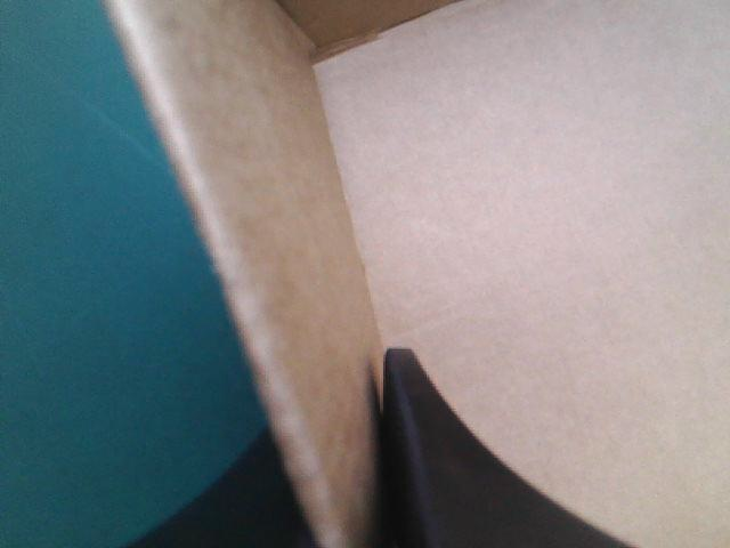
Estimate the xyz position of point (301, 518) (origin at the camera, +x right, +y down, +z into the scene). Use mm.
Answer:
(-7, 30, 63)

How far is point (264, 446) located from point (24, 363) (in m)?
0.182

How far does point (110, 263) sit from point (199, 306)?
0.122 ft

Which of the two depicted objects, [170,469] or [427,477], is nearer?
[427,477]

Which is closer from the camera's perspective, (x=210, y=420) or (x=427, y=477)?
(x=427, y=477)

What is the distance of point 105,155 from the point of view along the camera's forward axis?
8.28 inches

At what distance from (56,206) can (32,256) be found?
0.022m

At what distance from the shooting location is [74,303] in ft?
0.712

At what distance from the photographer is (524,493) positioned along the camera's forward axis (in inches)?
2.70

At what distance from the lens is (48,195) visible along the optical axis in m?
0.213

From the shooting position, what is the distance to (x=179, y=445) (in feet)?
0.727

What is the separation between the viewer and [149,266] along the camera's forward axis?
21.4 cm

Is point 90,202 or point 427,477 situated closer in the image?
point 427,477

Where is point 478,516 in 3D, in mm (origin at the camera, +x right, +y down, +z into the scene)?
(13, 30, 63)

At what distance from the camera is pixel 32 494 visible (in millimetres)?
226

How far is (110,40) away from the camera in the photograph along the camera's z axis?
0.673 ft

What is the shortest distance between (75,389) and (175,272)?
6.2 centimetres

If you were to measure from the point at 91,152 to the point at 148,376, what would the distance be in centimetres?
8.7

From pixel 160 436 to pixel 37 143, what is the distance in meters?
0.120

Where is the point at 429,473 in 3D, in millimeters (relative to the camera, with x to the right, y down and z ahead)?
(9, 30, 74)

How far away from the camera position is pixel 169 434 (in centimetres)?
22.1
